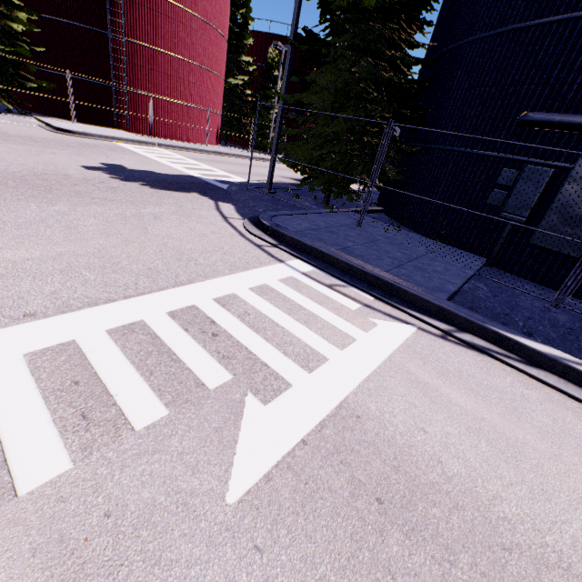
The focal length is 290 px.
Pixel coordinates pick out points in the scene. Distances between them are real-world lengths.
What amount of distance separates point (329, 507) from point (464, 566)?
946 mm

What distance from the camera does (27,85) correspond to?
1806 centimetres

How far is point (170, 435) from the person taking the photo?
2.36m

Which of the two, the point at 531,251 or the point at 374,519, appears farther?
the point at 531,251

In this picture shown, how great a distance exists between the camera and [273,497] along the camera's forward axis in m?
2.10

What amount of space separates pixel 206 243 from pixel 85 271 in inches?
94.2

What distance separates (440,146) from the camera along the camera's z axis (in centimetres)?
1019

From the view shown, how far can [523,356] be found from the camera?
4.48 meters

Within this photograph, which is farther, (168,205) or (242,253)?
(168,205)

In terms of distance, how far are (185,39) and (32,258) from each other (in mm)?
27517

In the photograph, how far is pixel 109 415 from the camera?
2400mm

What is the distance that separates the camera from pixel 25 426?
86.0 inches

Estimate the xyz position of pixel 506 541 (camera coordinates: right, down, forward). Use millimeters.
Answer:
(1596, 1860, 2160)

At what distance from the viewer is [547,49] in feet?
24.2

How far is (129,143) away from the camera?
59.7 feet

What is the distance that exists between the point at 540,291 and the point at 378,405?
7.28m

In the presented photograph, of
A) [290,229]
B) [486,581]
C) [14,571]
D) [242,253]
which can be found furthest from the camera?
[290,229]

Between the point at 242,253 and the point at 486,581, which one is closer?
the point at 486,581

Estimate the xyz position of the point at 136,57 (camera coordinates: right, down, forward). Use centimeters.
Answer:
(-1148, -1737, 2167)

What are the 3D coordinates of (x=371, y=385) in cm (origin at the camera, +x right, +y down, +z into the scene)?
(93, 108, 335)

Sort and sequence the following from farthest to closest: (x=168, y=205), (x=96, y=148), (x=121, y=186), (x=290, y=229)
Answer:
(x=96, y=148)
(x=121, y=186)
(x=168, y=205)
(x=290, y=229)

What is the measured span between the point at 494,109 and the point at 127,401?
37.4 ft

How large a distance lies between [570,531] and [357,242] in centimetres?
625
